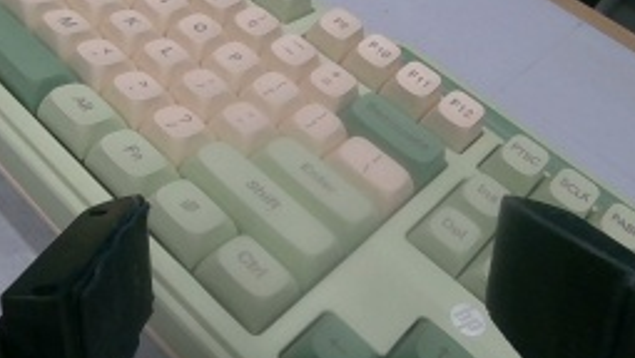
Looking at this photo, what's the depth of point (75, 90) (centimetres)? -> 15.8
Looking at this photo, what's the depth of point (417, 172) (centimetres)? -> 17.6
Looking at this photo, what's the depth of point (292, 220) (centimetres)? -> 14.8
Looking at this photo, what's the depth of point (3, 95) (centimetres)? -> 15.7
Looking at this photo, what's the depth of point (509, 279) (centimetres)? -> 9.5
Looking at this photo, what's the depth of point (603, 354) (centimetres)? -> 7.4
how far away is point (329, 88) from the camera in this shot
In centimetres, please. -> 18.9
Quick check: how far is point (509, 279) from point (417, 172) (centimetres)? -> 8.4
